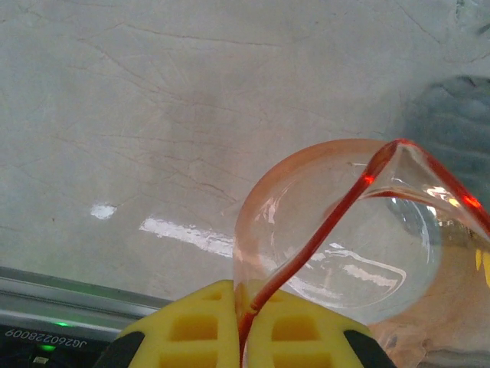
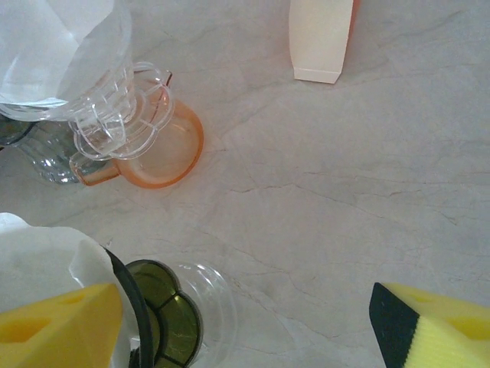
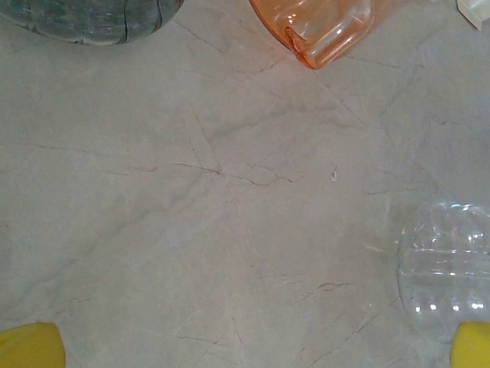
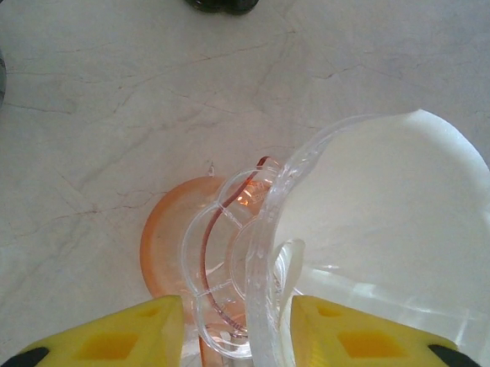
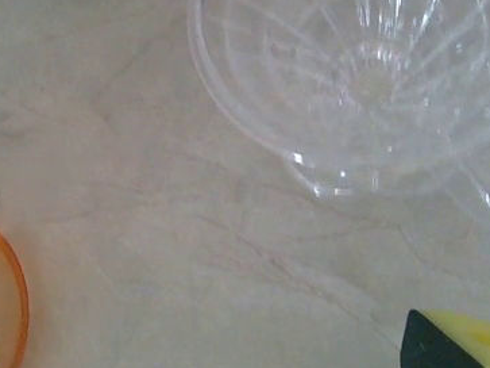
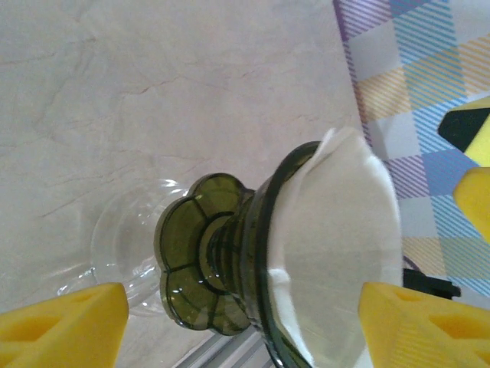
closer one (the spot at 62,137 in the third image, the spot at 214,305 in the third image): spot at 62,137 in the third image
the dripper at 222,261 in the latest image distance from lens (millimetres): 146
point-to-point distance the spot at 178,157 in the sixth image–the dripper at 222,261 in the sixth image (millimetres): 162
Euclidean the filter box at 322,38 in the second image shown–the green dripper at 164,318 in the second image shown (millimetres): 286
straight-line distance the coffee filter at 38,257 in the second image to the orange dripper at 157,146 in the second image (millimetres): 236
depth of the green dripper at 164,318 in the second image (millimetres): 186
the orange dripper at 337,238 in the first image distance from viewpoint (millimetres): 203
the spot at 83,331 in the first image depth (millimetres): 199
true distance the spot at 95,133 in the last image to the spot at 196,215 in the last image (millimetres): 124
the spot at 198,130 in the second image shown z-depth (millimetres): 343
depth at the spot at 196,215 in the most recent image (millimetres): 171
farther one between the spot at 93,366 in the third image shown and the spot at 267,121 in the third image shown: spot at 267,121 in the third image shown
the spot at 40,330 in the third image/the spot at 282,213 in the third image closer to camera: spot at 40,330 in the third image
